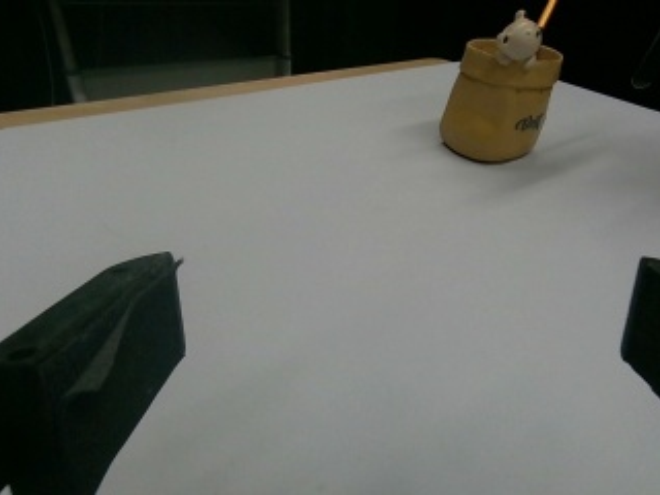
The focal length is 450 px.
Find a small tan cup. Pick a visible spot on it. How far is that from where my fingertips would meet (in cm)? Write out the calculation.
Where the fingertips would meet: at (395, 277), depth ~ 11.4 cm
Small tan cup: at (500, 93), depth ~ 32.3 cm
Forward = object depth - fingertip depth = 32.3 - 11.4 = 20.9 cm
Right of the fingertips ~ 9.4 cm
Down from the fingertips ~ -11.9 cm
Straight-line distance = sqrt(forward**2 + right**2 + down**2) = sqrt(20.9**2 + 9.4**2 + (-11.9)**2) = 25.8 cm
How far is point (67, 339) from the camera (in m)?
0.06
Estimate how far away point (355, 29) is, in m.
1.72
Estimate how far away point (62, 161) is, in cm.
30.4
